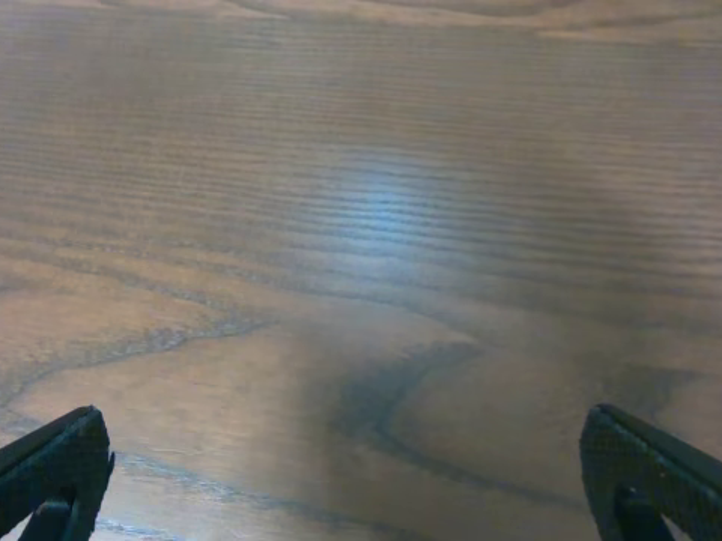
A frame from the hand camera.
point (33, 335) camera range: 0.189m.
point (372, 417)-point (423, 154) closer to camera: Point (372, 417).
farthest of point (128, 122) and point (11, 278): Point (128, 122).
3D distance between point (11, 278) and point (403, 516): 0.185m.
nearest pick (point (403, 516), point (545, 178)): Point (403, 516).
